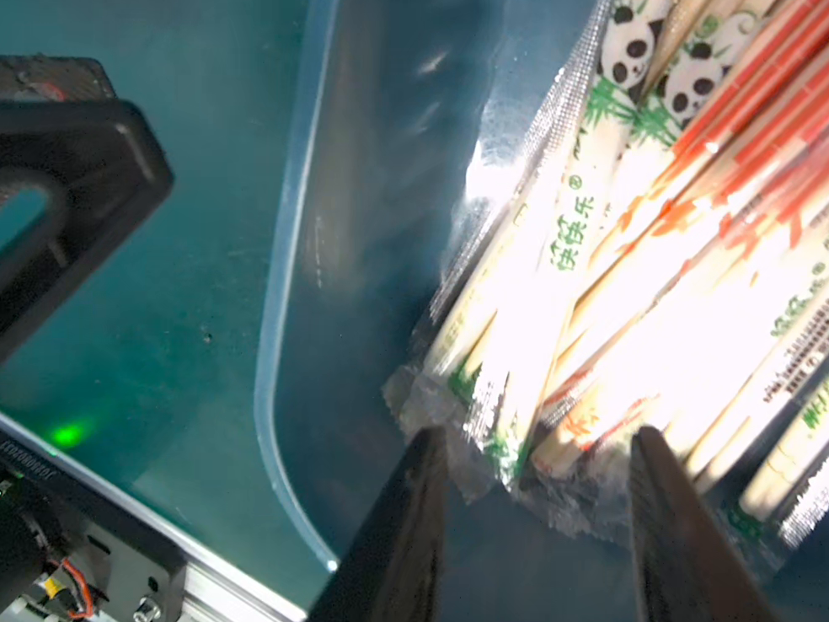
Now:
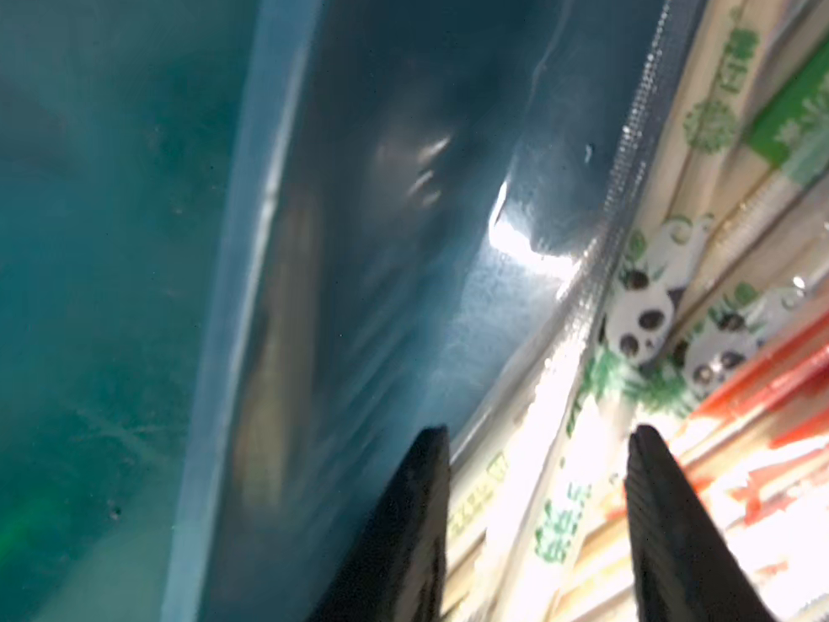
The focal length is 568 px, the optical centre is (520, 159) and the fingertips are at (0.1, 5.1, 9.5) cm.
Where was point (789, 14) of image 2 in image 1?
out of view
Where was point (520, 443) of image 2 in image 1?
[537, 186]
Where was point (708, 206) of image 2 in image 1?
out of view
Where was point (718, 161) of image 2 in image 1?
out of view
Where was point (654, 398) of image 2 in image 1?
[643, 127]
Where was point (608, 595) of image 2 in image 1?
[610, 333]
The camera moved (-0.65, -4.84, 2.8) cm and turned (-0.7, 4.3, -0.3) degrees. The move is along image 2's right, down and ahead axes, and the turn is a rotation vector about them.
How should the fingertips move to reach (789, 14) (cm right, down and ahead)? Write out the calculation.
Match in image 1: out of view, so can't triangulate
Depth by eye: about 8.5 cm
Right of the camera: about 4.0 cm
Down from the camera: about -2.0 cm
From the fingertips = (right, down, depth) - fingertips = (4.0, -2.0, 8.5) - (0.1, 5.1, 9.5) = (3.9, -7.1, -1.0) cm
Is that point where the fingertips would close? no
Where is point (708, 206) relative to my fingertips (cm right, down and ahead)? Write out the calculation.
Match in image 1: out of view, so can't triangulate
Depth by eye: about 9.2 cm
Right of the camera = (x - centre x) * depth / focal length = (708 - 520) * 9.2 / 568 = 3.0 cm
Down from the camera = (y - centre y) * depth / focal length = (206 - 159) * 9.2 / 568 = 0.8 cm
From the fingertips = (right, down, depth) - fingertips = (3.0, 0.8, 9.2) - (0.1, 5.1, 9.5) = (2.9, -4.3, -0.3) cm
Is that point where the fingertips would close? no
